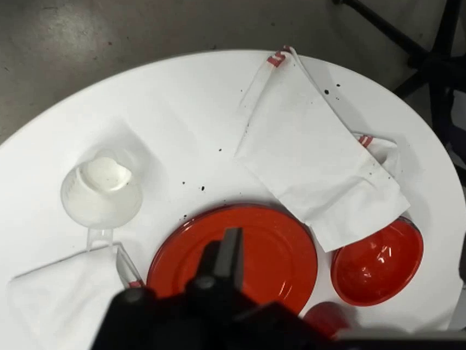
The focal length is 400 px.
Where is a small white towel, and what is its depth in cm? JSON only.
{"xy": [300, 152], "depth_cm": 53.8}
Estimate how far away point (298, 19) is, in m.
1.21
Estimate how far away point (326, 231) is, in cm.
54.8
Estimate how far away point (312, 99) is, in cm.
50.3
